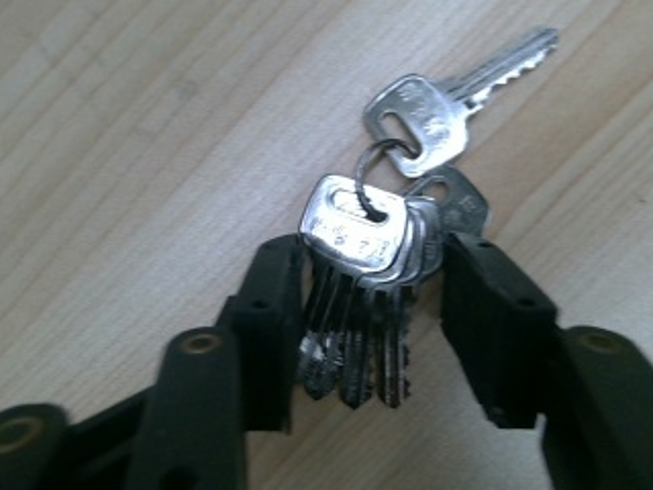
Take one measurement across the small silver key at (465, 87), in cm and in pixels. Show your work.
Physical size ≈ 4.2 cm
Endpoints: (409, 130), (545, 29)
Size in the image = √((545 − 409)² + (130 − 29)²) = 169 px
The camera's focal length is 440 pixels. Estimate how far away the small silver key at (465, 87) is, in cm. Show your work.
Depth = focal length × physical size / size in the image = 440 × 4.2 / 169 = 10.9 cm
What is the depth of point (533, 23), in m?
0.109
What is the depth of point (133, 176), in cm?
11.2
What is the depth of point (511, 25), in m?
0.109
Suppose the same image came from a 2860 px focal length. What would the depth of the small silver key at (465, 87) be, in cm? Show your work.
Depth = focal length × physical size / size in the image = 2860 × 4.2 / 169 = 71.1 cm
